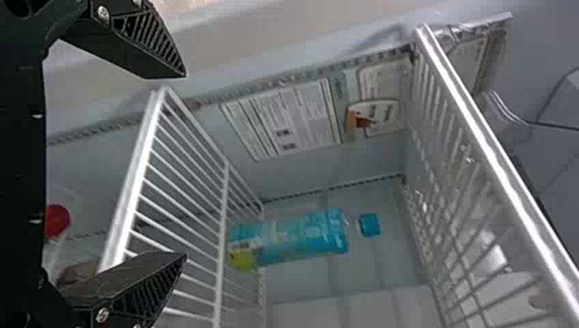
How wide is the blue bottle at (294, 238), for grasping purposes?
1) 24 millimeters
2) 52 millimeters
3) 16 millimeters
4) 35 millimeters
2
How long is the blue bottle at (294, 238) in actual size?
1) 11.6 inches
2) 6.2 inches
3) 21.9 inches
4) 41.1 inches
2
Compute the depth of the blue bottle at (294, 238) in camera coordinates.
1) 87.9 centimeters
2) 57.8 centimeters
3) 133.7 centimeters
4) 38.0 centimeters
4
